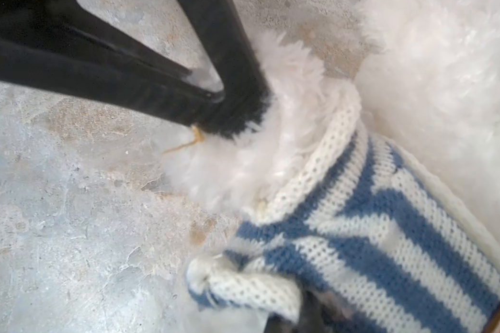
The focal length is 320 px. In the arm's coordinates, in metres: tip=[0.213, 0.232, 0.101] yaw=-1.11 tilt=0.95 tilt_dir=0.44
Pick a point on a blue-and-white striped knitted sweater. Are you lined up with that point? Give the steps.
Blue-and-white striped knitted sweater: pixel (381, 246)
Spot straight below the gripper: (278, 310)
Offset right in the picture ~ 0.028 m
Offset up in the picture ~ 0.015 m
Picture right, in the arm's axes = (cos(yaw), sin(yaw)) = (cos(-1.11), sin(-1.11)) = (0.445, -0.896)
Picture up, in the arm's axes = (-sin(yaw), cos(yaw)) = (0.896, 0.445)
Move = offset right * picture right + offset up * picture up = 0.028 * (0.445, -0.896) + 0.015 * (0.896, 0.445) = (0.026, -0.018) m
New position = tip + move = (0.213, 0.232) + (0.026, -0.018) = (0.239, 0.214) m
Distance to move = sqrt(0.026**2 + (-0.018)**2) = 0.032 m
Lined up (within 0.02 m)? 0.032 >= 0.02, so no
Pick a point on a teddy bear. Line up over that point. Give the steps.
Teddy bear: pixel (491, 96)
Spot straight below the gripper: (278, 310)
Offset right in the picture ~ 0.083 m
Offset up in the picture ~ 0.070 m
Picture right, in the arm's axes = (cos(yaw), sin(yaw)) = (cos(-1.11), sin(-1.11)) = (0.445, -0.896)
Picture up, in the arm's axes = (-sin(yaw), cos(yaw)) = (0.896, 0.445)
Move = offset right * picture right + offset up * picture up = 0.083 * (0.445, -0.896) + 0.070 * (0.896, 0.445) = (0.100, -0.043) m
New position = tip + move = (0.213, 0.232) + (0.100, -0.043) = (0.313, 0.189) m
Distance to move = sqrt(0.100**2 + (-0.043)**2) = 0.109 m
Lined up already (within 0.02 m)? 0.109 >= 0.02, so no
